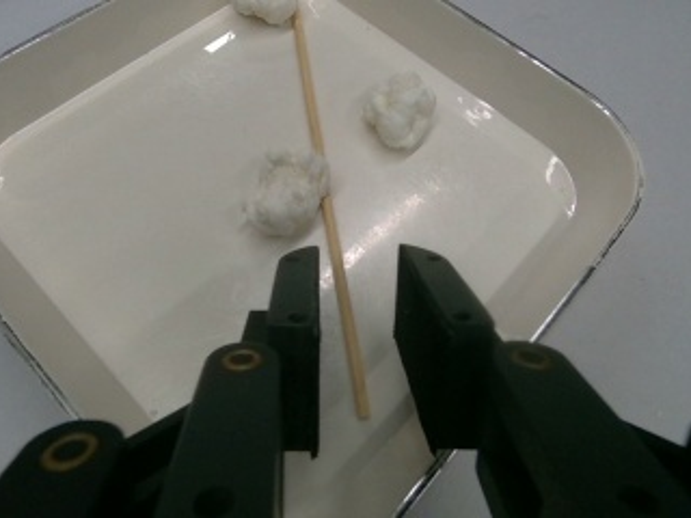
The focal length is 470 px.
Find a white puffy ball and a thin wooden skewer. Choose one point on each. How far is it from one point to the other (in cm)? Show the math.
White puffy ball: pixel (398, 111), depth: about 13.1 cm
Thin wooden skewer: pixel (350, 337), depth: about 11.6 cm
Difference across the image: about 6.3 cm
Depth difference = 13.1 - 11.6 = 1.5 cm
Distance = sqrt(difference across the image^2 + depth difference^2) = sqrt(6.3^2 + 1.5^2) = 6.5 cm
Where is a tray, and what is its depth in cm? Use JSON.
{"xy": [80, 156], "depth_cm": 13.6}
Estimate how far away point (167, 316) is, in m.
0.117
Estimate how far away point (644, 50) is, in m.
0.168
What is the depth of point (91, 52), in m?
0.141
